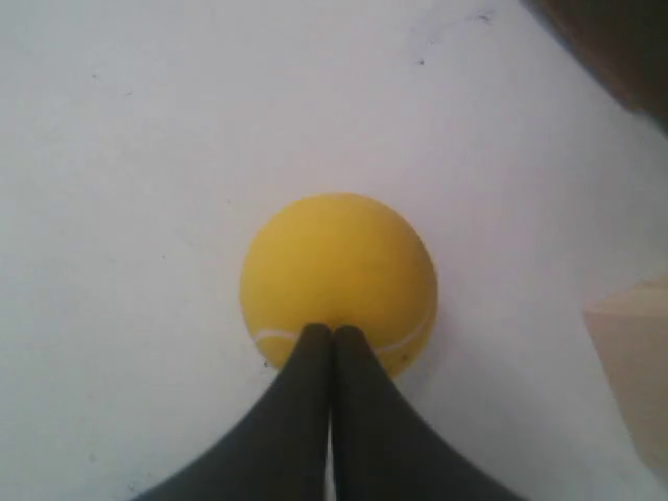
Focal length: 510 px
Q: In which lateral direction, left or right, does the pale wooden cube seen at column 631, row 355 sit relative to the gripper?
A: right
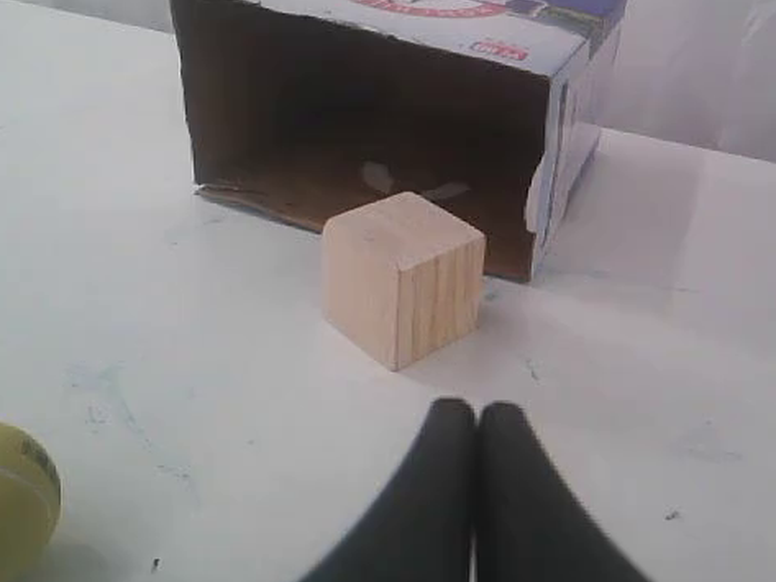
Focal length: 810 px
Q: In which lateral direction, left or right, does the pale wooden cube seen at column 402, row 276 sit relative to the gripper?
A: left
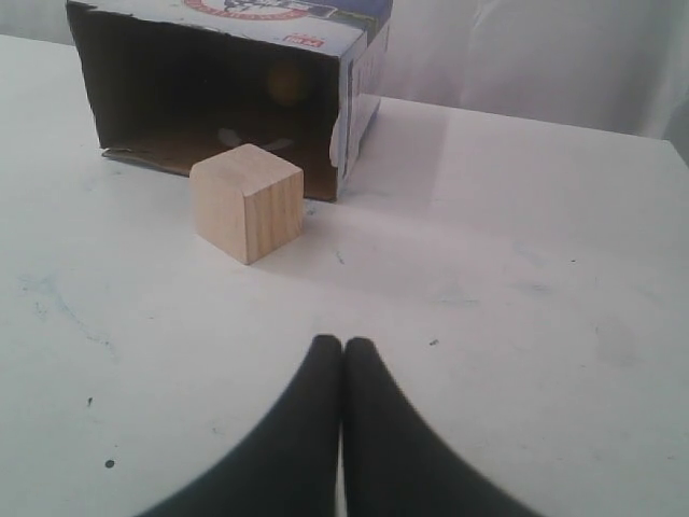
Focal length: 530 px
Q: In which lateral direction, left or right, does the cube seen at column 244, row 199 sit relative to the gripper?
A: left
